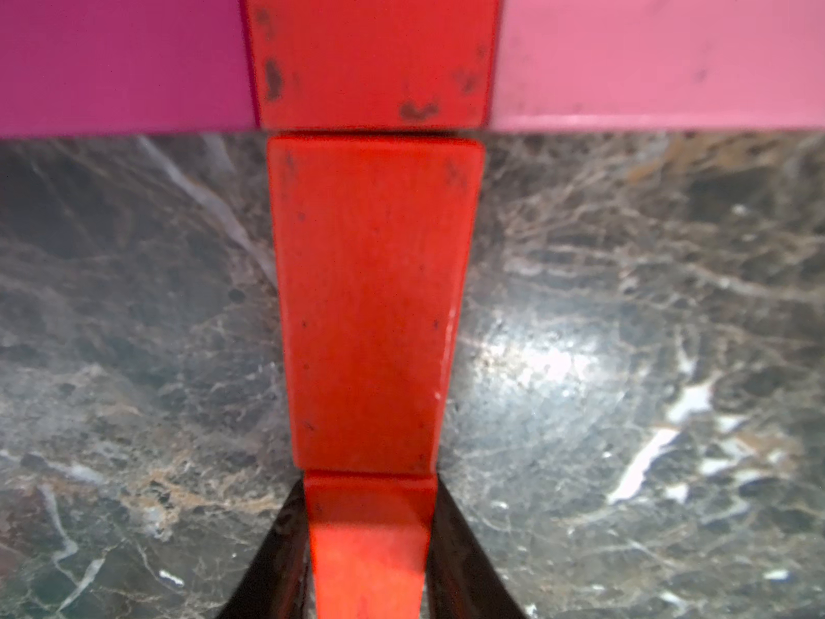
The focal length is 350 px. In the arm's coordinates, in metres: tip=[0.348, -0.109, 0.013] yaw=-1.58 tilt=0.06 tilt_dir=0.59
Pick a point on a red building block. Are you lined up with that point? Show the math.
Red building block: pixel (369, 542)
Spot straight below the gripper: (368, 496)
Gap right in the picture ≈ 0.001 m
Gap up in the picture ≈ 0.003 m
Picture right, in the arm's axes = (cos(yaw), sin(yaw)) = (cos(-1.58), sin(-1.58)) = (-0.009, -1.000)
Picture up, in the arm's axes = (-sin(yaw), cos(yaw)) = (1.000, -0.009)
Move = gap right × picture right + gap up × picture up = 0.001 × (-0.009, -1.000) + 0.003 × (1.000, -0.009) = (0.003, -0.001) m
Goal = tip + move = (0.348, -0.109) + (0.003, -0.001) = (0.351, -0.110) m
Distance to move = √(0.003² + (-0.001)²) = 0.003 m
Lined up (within 0.02 m)? 0.003 < 0.02, so yes
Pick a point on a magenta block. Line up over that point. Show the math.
Magenta block: pixel (63, 64)
Spot straight below the gripper: (368, 496)
Gap right in the picture ≈ -0.039 m
Gap up in the picture ≈ 0.093 m
Picture right, in the arm's axes = (cos(yaw), sin(yaw)) = (cos(-1.58), sin(-1.58)) = (-0.009, -1.000)
Picture up, in the arm's axes = (-sin(yaw), cos(yaw)) = (1.000, -0.009)
Move = gap right × picture right + gap up × picture up = -0.039 × (-0.009, -1.000) + 0.093 × (1.000, -0.009) = (0.093, 0.038) m
Goal = tip + move = (0.348, -0.109) + (0.093, 0.038) = (0.441, -0.071) m
Distance to move = √(0.093² + 0.038²) = 0.100 m
Already lined up (within 0.02 m)? 0.100 ≥ 0.02, so no
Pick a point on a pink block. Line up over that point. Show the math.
Pink block: pixel (683, 59)
Spot straight below the gripper: (368, 496)
Gap right in the picture ≈ 0.038 m
Gap up in the picture ≈ 0.092 m
Picture right, in the arm's axes = (cos(yaw), sin(yaw)) = (cos(-1.58), sin(-1.58)) = (-0.009, -1.000)
Picture up, in the arm's axes = (-sin(yaw), cos(yaw)) = (1.000, -0.009)
Move = gap right × picture right + gap up × picture up = 0.038 × (-0.009, -1.000) + 0.092 × (1.000, -0.009) = (0.092, -0.039) m
Goal = tip + move = (0.348, -0.109) + (0.092, -0.039) = (0.440, -0.148) m
Distance to move = √(0.092² + (-0.039)²) = 0.100 m
Already lined up (within 0.02 m)? 0.100 ≥ 0.02, so no
